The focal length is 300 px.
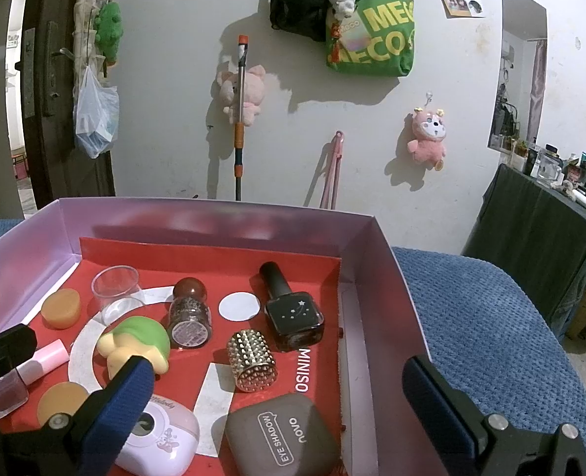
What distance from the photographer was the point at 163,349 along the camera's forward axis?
0.157 metres

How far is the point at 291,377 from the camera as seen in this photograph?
0.173 meters

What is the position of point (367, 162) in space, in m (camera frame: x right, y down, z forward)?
(0.315, -0.325, 1.225)

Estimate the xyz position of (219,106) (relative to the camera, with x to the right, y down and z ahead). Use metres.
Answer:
(-0.301, -0.560, 1.158)

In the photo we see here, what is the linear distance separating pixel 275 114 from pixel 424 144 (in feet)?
2.001

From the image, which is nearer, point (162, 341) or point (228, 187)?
point (162, 341)

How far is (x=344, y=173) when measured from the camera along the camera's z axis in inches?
49.50

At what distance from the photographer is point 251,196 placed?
52.49 inches

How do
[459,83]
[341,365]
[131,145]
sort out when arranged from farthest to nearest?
1. [131,145]
2. [459,83]
3. [341,365]

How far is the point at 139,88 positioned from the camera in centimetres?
111.6

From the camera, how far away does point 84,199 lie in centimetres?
24.4

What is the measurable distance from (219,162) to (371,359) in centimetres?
122.7

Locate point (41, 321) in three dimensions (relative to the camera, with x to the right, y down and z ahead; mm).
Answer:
(-213, 65, 182)

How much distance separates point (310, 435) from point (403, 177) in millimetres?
1270

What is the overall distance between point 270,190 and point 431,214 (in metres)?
0.748

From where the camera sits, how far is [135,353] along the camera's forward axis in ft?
0.470

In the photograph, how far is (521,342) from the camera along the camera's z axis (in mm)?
211

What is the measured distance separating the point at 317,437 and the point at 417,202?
1317mm

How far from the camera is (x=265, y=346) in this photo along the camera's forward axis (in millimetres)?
169

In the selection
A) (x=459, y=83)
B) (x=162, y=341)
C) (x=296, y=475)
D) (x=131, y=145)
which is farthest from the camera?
(x=131, y=145)

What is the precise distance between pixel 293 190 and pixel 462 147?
794mm

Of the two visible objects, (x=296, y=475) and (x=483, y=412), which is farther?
(x=483, y=412)
